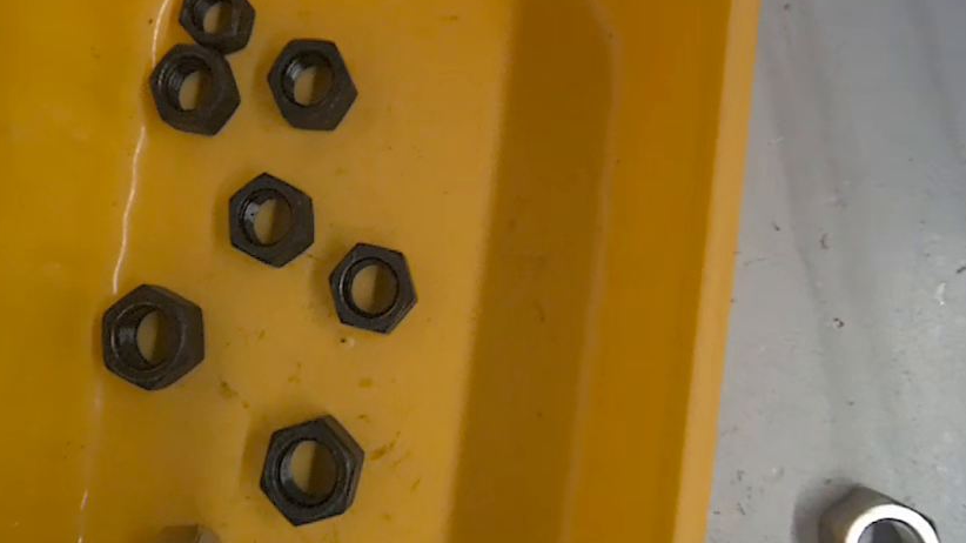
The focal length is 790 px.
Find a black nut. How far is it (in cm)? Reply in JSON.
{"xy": [312, 483], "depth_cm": 20.6}
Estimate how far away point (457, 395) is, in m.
0.21
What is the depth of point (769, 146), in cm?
20.7
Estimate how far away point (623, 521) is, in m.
0.17
